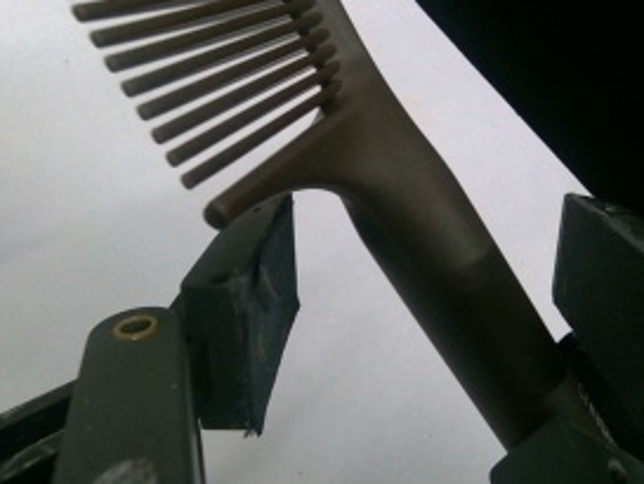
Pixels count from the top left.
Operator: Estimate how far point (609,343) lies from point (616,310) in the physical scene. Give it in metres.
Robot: 0.006 m
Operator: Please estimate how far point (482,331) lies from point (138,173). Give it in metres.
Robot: 0.162 m
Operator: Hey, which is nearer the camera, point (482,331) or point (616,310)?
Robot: point (616,310)
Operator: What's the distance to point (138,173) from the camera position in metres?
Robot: 0.215 m
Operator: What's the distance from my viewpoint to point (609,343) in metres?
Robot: 0.082 m
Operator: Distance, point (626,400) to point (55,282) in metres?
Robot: 0.175 m
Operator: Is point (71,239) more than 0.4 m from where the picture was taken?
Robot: no
